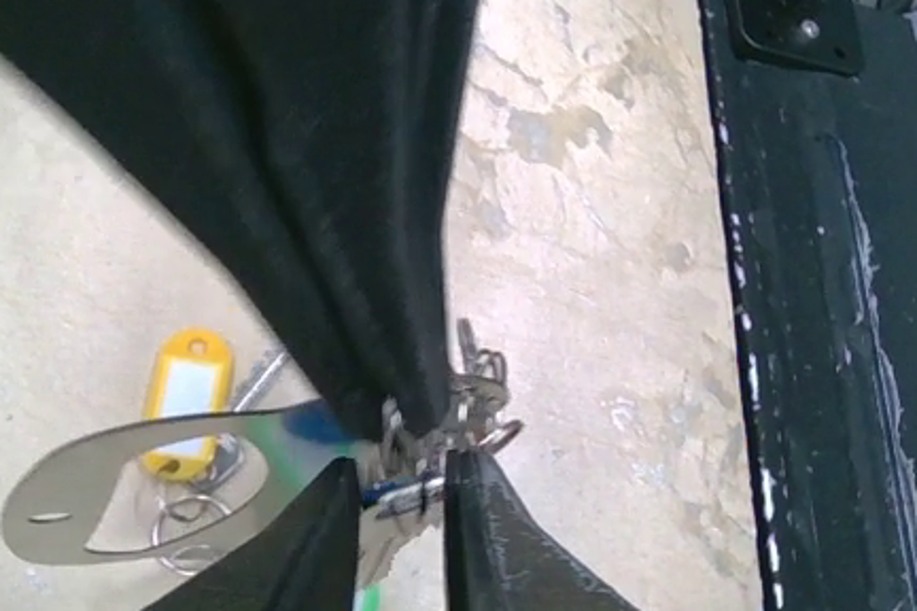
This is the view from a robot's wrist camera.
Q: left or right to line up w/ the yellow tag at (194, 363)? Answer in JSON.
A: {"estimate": "left"}
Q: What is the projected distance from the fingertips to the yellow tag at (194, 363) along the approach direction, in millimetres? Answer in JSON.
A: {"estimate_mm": 100}
